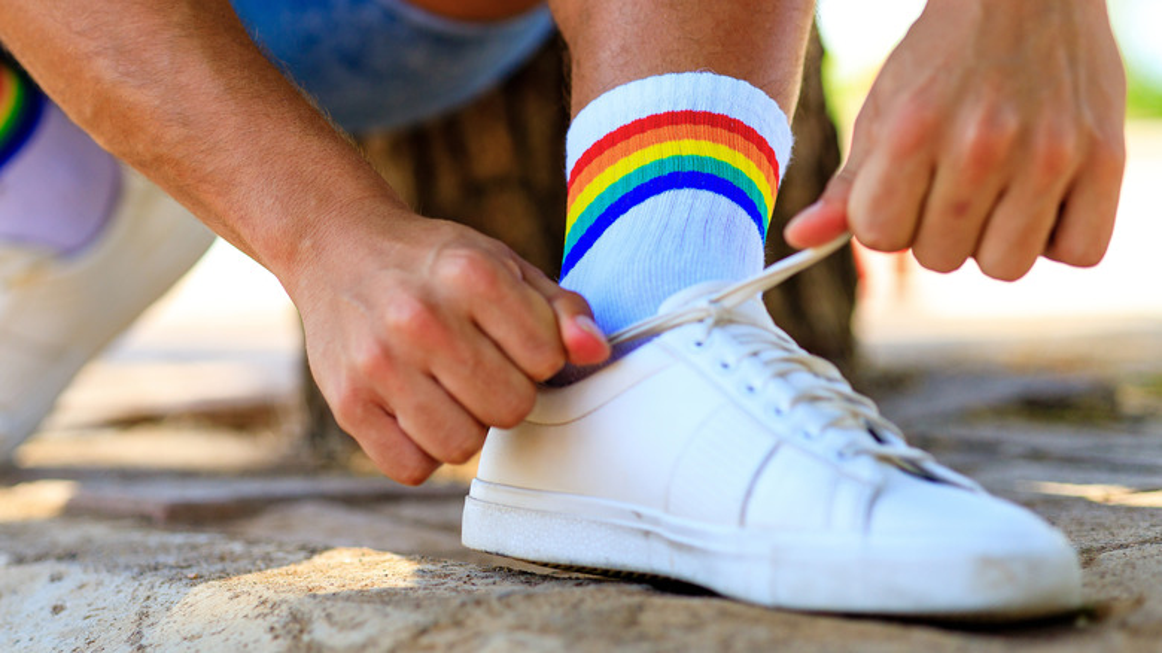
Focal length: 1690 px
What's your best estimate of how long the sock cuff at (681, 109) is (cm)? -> That's around 9.9 centimetres.
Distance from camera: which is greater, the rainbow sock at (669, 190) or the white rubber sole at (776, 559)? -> Probably the rainbow sock.
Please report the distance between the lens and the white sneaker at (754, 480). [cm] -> Estimated at 69.1 centimetres.
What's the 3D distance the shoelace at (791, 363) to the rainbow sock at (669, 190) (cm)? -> approx 11.5 centimetres
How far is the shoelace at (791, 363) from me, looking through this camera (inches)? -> Depth: 29.0 inches.
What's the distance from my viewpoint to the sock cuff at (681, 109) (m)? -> The sock cuff at (681, 109) sits about 0.806 metres away.
